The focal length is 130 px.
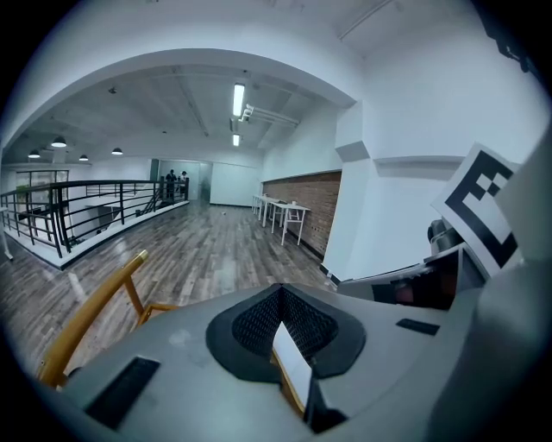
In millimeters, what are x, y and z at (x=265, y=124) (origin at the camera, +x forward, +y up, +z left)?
(3572, 3052, 460)

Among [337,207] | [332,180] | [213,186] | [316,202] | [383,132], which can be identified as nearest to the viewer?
[383,132]

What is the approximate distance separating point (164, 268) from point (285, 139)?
4004 mm

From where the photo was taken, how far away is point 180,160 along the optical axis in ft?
14.369

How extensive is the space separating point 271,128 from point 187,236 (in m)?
3.802

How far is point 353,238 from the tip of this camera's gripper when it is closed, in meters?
1.425

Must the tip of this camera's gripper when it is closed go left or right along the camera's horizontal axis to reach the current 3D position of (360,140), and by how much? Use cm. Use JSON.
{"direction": "right", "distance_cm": 77.1}

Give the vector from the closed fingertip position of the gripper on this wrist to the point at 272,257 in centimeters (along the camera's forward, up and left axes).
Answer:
(183.3, -50.1, 11.1)

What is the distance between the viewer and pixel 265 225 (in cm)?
364.4

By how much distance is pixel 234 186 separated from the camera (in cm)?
546.1

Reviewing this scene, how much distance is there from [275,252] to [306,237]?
738mm

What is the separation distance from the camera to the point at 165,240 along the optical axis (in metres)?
1.802

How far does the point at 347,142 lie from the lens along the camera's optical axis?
1.197 metres

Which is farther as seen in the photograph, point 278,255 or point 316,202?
point 316,202

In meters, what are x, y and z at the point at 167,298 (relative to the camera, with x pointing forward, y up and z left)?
(0.843, -0.680, 0.988)

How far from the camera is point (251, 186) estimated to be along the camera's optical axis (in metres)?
5.653

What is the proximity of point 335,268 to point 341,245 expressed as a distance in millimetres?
308

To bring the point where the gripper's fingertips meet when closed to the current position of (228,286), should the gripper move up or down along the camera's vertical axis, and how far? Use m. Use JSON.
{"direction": "down", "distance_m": 0.611}

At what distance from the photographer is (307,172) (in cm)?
236.9

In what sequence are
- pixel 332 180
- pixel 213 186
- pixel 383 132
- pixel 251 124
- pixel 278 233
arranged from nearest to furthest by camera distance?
pixel 383 132 < pixel 332 180 < pixel 278 233 < pixel 251 124 < pixel 213 186

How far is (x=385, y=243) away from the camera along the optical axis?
111.2cm

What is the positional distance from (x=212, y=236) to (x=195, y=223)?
1066 millimetres

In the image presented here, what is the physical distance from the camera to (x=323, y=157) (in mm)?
1930

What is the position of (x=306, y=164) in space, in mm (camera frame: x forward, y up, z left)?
(2402, 1107, -522)

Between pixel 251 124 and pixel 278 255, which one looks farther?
pixel 251 124

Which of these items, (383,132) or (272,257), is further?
(272,257)

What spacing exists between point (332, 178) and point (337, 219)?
0.759 meters
